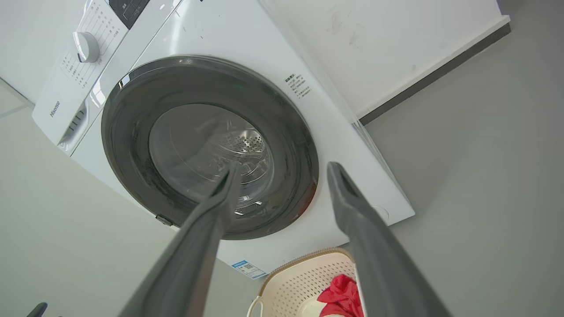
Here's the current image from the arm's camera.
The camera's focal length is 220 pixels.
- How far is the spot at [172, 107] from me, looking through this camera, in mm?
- Looks like 439 millimeters.
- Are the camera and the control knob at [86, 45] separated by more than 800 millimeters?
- no
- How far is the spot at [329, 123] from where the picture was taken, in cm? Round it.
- 44 centimeters, roughly.
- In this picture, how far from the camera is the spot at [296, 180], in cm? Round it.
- Depth: 49 centimeters.
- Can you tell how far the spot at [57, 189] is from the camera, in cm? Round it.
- Its depth is about 105 centimeters.
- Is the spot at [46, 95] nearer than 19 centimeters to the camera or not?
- no
